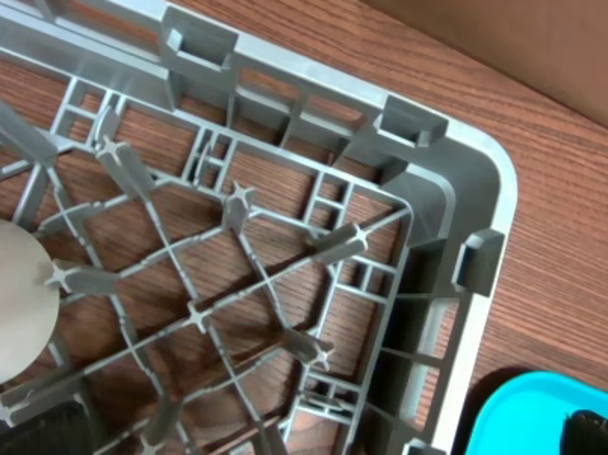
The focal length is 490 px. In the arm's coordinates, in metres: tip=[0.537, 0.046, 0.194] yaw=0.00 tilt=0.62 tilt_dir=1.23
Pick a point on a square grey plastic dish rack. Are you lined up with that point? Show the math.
Square grey plastic dish rack: at (439, 179)
Spot straight below the gripper: (248, 354)
Error right in the image ≈ 0.090 m
Error up in the image ≈ 0.093 m
Image right, in the arm's axes = (cos(yaw), sin(yaw)) = (cos(0.00), sin(0.00)) = (1.000, 0.000)
Image up, in the arm's axes = (-sin(yaw), cos(yaw)) = (0.000, 1.000)
Move = error right · image right + error up · image up = 0.090 · (1.000, 0.000) + 0.093 · (0.000, 1.000) = (0.090, 0.093) m
Target = tip + move = (0.537, 0.046) + (0.090, 0.093) = (0.627, 0.139) m
Distance to move = √(0.090² + 0.093²) = 0.129 m
Lined up (within 0.02 m)? 0.129 ≥ 0.02, so no
